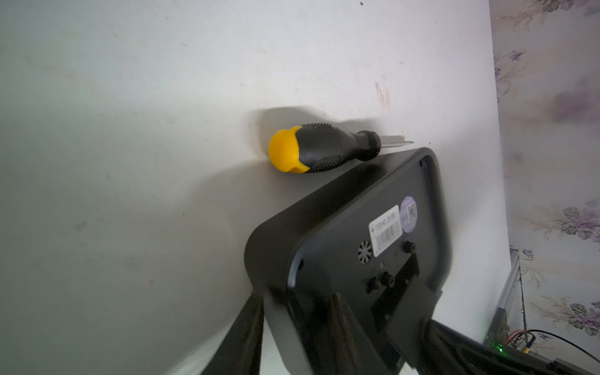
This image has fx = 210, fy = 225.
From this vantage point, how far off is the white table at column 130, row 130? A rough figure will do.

approximately 8 cm

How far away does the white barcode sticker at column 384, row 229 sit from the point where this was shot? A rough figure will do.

approximately 13 cm

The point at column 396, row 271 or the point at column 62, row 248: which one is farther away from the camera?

the point at column 396, row 271

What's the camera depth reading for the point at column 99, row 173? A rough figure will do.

approximately 8 cm

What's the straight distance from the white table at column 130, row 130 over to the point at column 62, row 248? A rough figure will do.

approximately 4 cm

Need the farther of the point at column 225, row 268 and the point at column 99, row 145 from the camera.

the point at column 225, row 268

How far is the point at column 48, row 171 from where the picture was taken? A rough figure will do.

approximately 7 cm

